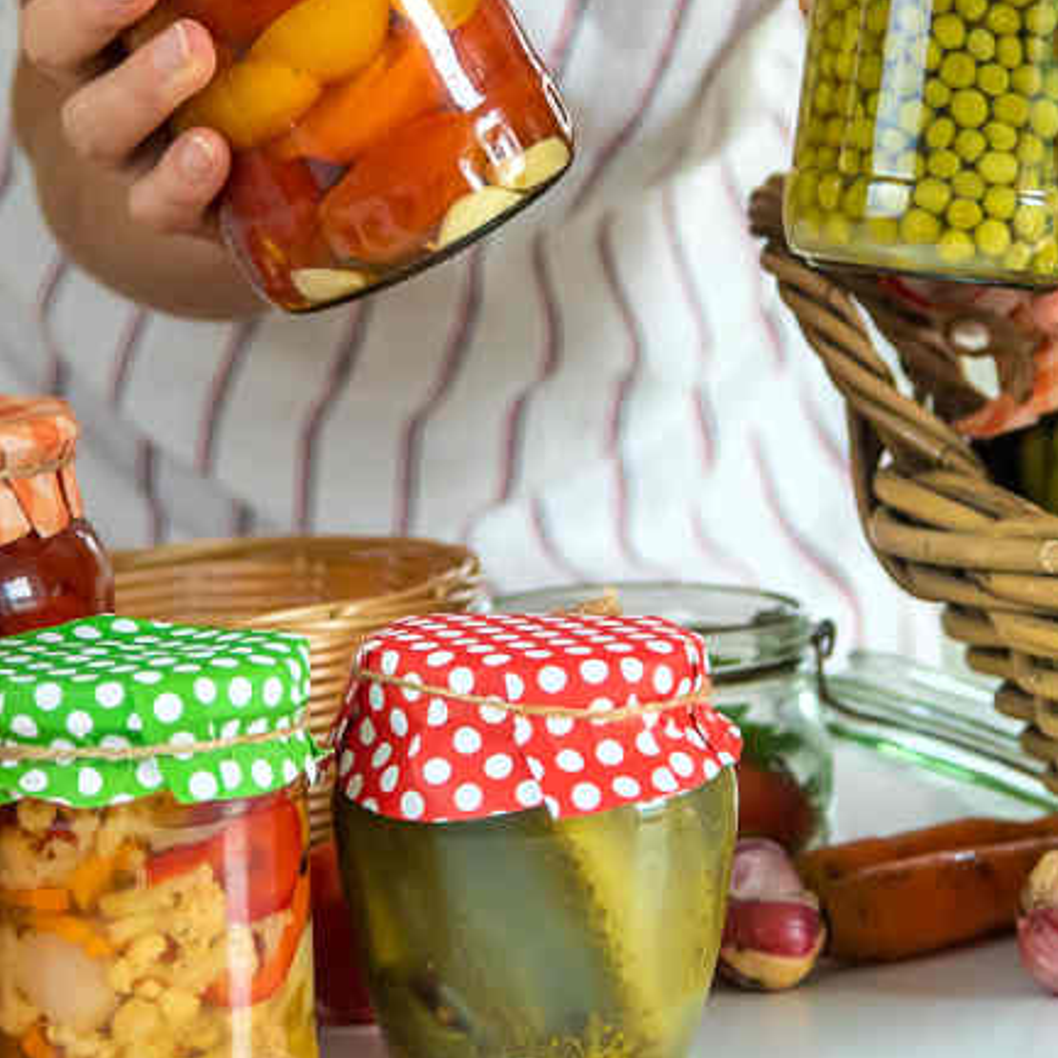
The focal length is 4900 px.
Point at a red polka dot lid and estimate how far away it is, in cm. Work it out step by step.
Pixel: (529, 717)
Endpoints: (335, 734), (729, 722)
Span in the image = √((729 - 335)² + (734 - 722)²) = 394 px
Actual span ≈ 9.1 cm
Depth = focal length × actual span / span in the image = 4900 × 9.1 / 394 = 113.2 cm
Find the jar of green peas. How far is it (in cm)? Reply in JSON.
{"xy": [954, 40], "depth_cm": 123.0}
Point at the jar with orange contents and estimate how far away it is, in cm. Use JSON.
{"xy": [326, 15], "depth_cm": 122.9}
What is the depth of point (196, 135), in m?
1.250
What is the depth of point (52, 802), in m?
1.099
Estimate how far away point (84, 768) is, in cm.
109.3
